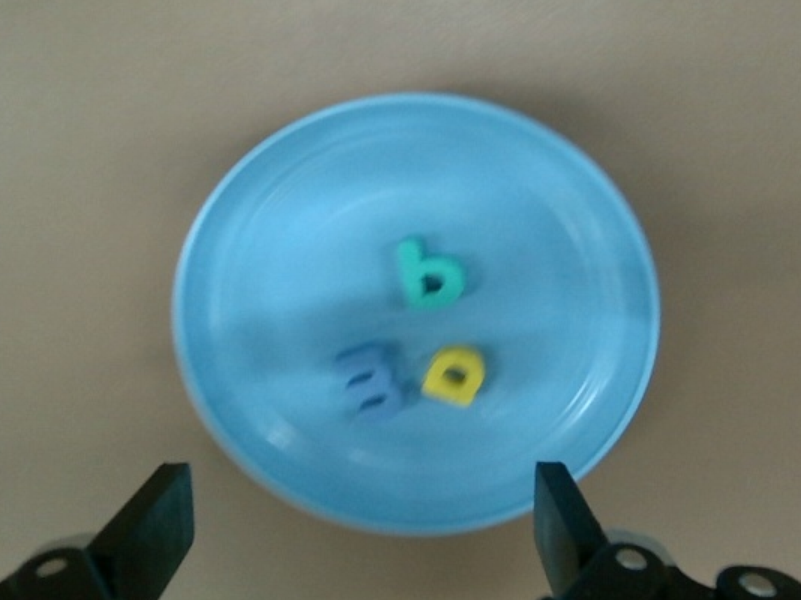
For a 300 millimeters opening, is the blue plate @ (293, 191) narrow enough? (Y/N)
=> Y
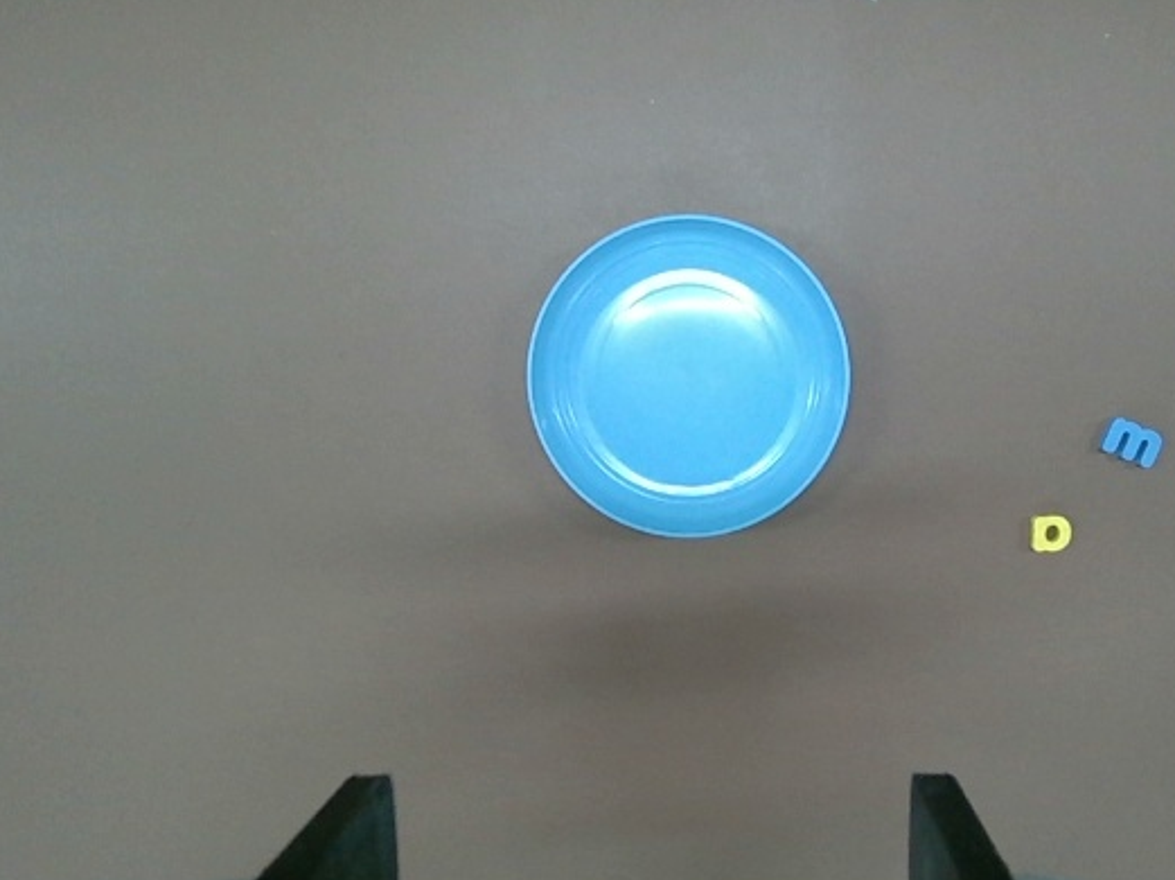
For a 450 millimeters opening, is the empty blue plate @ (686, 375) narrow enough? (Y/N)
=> Y
